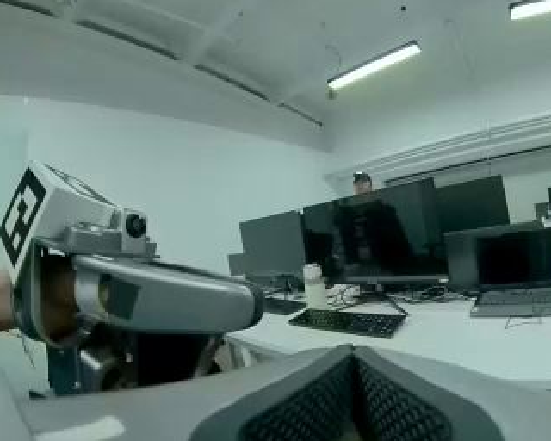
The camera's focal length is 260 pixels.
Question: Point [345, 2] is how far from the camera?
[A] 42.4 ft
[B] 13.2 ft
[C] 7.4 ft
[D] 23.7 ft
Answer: C

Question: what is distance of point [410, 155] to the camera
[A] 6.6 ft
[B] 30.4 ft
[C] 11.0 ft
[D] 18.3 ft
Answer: C

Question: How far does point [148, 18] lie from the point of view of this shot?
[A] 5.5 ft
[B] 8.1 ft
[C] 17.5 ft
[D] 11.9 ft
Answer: B

